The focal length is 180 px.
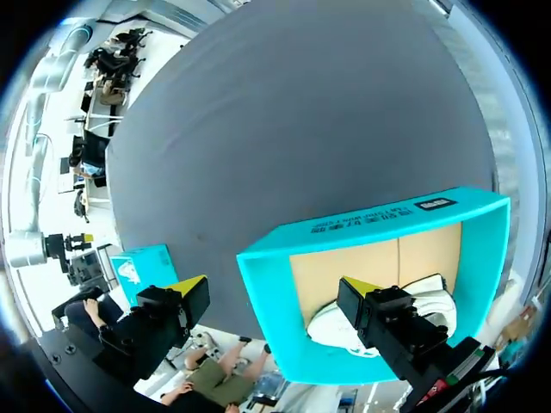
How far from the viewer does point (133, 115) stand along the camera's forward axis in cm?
52.4

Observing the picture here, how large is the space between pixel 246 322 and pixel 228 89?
0.59 metres

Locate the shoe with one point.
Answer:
[430, 293]

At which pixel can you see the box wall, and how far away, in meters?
(370, 227), 0.177 meters

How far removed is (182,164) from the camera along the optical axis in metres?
0.42

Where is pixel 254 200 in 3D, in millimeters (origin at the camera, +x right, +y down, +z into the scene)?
(-38, -21, 354)

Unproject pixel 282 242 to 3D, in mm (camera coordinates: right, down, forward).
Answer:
(11, 39, 225)

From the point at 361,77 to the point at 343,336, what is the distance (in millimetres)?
457

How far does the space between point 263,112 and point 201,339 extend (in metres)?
2.71

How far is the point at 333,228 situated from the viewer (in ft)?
0.72

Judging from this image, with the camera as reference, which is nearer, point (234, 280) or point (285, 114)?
point (285, 114)

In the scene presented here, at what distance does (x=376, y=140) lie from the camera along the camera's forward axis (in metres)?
0.25

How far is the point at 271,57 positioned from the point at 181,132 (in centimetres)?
29.6

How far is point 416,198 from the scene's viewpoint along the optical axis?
0.759 ft

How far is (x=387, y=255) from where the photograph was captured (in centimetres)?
26.6

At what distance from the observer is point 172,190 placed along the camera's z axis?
1.489 feet

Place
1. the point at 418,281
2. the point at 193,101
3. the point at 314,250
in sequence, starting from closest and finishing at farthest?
the point at 314,250, the point at 418,281, the point at 193,101

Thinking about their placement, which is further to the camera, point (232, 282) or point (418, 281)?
point (232, 282)

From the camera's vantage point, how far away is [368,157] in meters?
0.26
